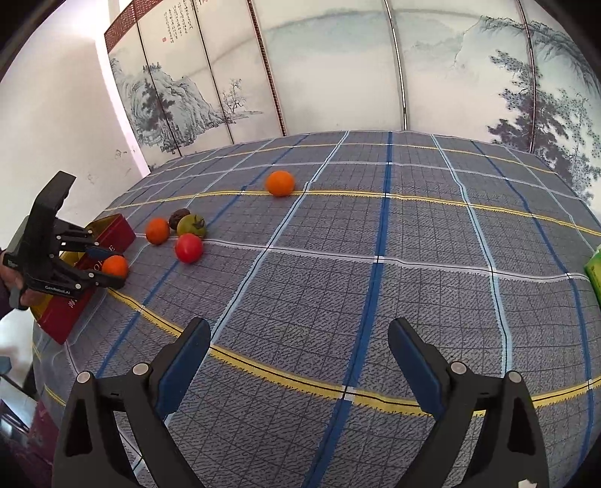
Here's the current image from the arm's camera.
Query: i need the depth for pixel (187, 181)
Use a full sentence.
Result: Measured from the camera, pixel (187, 181) is 47.1 cm away.
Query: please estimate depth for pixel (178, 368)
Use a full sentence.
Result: The distance between the lens and pixel (178, 368) is 6.9 cm.
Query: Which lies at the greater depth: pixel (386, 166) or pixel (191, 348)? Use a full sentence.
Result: Of the pair pixel (386, 166) and pixel (191, 348), the one farther out is pixel (386, 166).
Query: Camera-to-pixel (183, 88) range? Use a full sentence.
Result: From the viewpoint of this photo, pixel (183, 88) is 100.3 cm away.
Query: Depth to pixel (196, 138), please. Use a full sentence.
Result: Looking through the camera, pixel (196, 138) is about 125.2 cm away.
